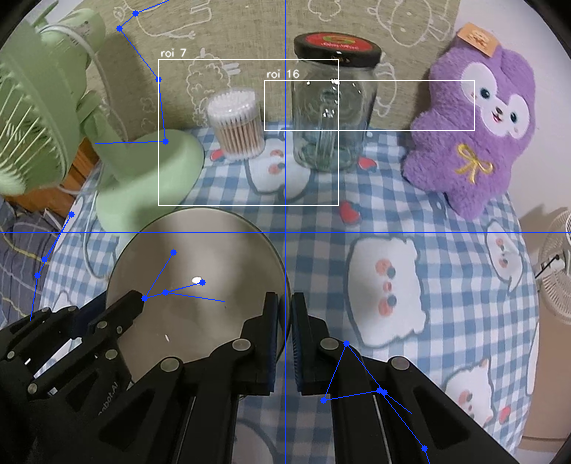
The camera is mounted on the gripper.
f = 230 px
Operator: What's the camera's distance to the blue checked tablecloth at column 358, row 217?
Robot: 21.5 cm
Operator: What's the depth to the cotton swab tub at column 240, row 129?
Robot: 21.9 cm
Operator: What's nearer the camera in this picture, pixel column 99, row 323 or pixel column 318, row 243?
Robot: Pixel column 99, row 323
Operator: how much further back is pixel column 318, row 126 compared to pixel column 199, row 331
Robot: 2.5 cm
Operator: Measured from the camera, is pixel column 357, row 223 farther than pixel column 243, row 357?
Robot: Yep
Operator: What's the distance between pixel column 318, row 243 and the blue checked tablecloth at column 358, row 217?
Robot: 5.0 cm
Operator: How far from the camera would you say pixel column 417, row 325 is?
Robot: 16.4 cm
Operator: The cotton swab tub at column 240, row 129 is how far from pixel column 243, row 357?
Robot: 21.5 cm
